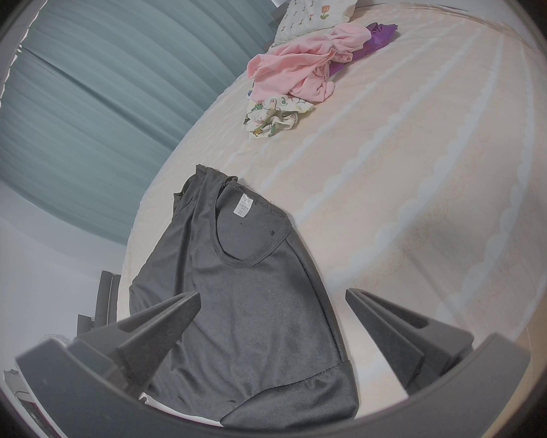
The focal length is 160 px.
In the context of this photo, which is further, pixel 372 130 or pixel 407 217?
pixel 372 130

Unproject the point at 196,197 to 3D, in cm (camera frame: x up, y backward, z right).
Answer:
(4.7, -33.3, -17.1)

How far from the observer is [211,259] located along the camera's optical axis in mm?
229

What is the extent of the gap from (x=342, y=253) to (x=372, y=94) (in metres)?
0.232

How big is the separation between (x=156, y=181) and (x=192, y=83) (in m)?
0.876

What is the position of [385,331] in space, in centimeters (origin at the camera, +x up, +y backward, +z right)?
(-5.0, -5.3, 4.9)

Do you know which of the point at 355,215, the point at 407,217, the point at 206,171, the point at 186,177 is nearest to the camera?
the point at 407,217

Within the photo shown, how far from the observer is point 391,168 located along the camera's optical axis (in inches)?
5.22

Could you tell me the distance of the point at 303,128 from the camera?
0.229 metres

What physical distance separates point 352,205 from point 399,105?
0.156 meters

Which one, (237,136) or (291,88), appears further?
(237,136)

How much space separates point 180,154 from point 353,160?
899 millimetres

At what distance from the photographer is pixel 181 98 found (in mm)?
1029

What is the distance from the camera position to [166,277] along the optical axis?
0.986ft

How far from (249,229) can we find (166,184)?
2.279ft

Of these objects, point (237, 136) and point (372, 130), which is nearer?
point (372, 130)

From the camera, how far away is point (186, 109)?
1.115 metres

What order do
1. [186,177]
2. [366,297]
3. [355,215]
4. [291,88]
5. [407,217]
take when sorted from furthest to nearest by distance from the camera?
[186,177] > [291,88] > [355,215] > [407,217] > [366,297]

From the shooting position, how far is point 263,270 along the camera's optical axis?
0.173m

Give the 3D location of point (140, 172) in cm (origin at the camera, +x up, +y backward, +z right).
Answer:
(47.7, -130.9, -138.1)

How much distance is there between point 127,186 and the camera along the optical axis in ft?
4.380

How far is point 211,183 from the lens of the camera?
0.312 metres

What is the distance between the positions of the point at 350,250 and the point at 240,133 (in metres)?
0.365
